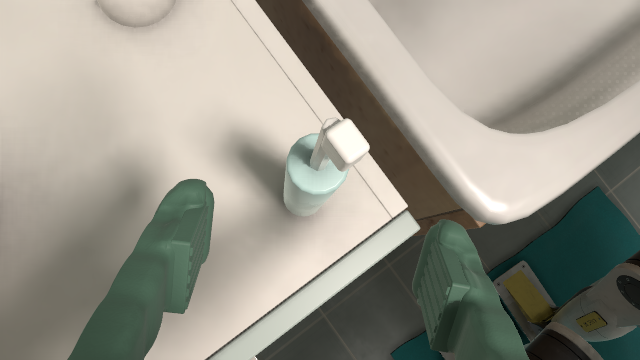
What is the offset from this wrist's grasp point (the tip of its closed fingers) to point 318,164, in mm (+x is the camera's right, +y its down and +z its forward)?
(1, -30, 21)

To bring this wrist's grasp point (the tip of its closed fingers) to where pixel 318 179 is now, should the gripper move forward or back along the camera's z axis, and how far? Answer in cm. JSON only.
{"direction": "forward", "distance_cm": 3.5}

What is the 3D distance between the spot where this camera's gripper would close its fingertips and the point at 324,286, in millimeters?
166

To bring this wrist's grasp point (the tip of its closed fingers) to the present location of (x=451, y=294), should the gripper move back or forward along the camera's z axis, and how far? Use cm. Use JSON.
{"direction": "back", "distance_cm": 3.5}

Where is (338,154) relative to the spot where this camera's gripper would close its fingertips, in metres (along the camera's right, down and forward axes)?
(0.007, -0.031, -0.028)

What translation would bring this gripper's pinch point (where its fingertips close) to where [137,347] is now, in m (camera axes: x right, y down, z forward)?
(-0.039, 0.014, -0.073)

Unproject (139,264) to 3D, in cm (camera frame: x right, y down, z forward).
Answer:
(-4.7, 2.2, 12.2)

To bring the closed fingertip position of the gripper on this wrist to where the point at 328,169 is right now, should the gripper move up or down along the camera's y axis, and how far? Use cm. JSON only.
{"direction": "up", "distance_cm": 2.8}

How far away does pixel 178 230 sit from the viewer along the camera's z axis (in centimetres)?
13.9

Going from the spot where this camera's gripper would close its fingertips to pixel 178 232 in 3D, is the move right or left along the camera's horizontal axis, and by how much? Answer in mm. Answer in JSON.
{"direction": "left", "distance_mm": 41}

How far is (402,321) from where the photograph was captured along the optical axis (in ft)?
3.738

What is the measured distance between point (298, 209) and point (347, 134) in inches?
5.99

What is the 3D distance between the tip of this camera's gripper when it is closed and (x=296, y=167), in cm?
4.6

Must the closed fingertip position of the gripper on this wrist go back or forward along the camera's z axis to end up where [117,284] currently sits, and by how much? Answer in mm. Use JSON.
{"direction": "back", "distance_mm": 61}

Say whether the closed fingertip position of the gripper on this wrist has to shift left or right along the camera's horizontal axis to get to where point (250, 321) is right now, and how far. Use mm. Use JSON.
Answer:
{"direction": "left", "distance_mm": 47}

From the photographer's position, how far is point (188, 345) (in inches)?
12.48

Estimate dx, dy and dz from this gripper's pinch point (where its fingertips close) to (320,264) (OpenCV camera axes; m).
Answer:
(0.002, 0.037, 0.158)

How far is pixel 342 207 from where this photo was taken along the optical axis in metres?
0.341
